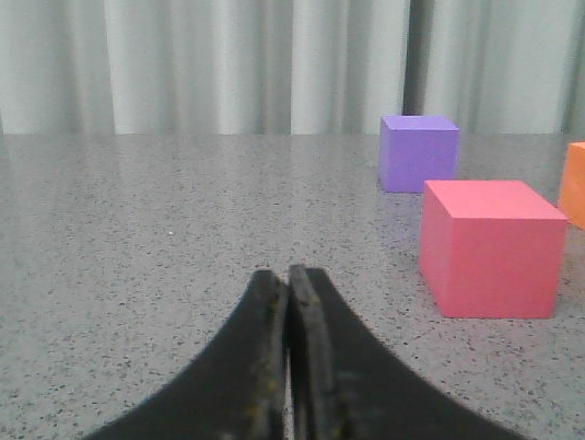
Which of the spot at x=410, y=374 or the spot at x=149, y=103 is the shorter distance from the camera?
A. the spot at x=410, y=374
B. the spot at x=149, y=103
A
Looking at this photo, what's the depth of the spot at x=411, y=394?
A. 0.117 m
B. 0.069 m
B
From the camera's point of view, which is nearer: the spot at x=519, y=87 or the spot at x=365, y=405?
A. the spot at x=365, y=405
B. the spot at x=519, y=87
A
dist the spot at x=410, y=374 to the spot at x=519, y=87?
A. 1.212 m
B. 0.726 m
B
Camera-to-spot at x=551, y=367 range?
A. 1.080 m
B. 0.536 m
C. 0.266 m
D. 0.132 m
C
